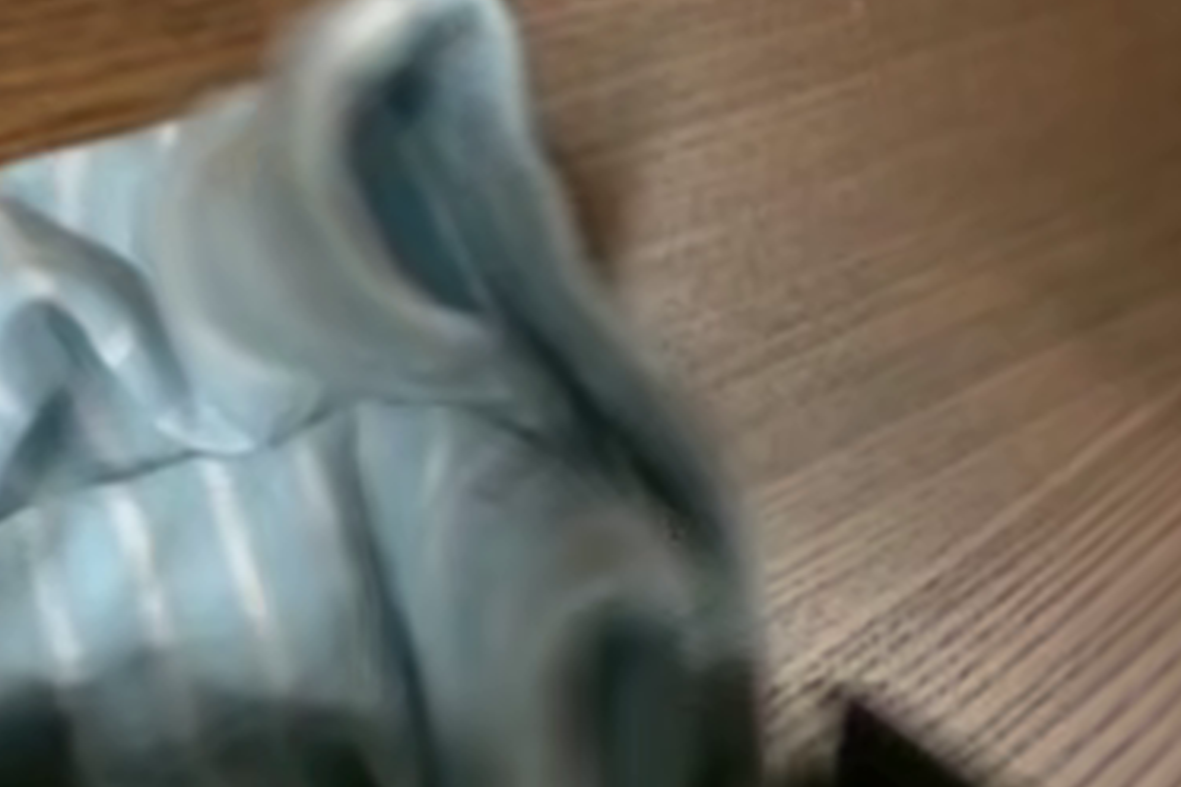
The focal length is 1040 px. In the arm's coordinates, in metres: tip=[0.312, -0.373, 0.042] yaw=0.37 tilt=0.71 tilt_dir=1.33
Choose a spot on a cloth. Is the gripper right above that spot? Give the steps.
Cloth: pixel (176, 607)
Where the gripper would land: (306, 660)
Error right in the image ~ -0.016 m
Error up in the image ~ 0.007 m
Image right, in the arm's axes = (cos(yaw), sin(yaw)) = (cos(0.37), sin(0.37)) = (0.932, 0.362)
Image up, in the arm's axes = (-sin(yaw), cos(yaw)) = (-0.362, 0.932)
Move = error right * image right + error up * image up = -0.016 * (0.932, 0.362) + 0.007 * (-0.362, 0.932) = (-0.017, 0.001) m
Goal = tip + move = (0.312, -0.373) + (-0.017, 0.001) = (0.295, -0.372) m
Length of the move = sqrt((-0.017)**2 + 0.001**2) = 0.017 m
Lined up (within 0.02 m)? 0.017 < 0.02, so yes
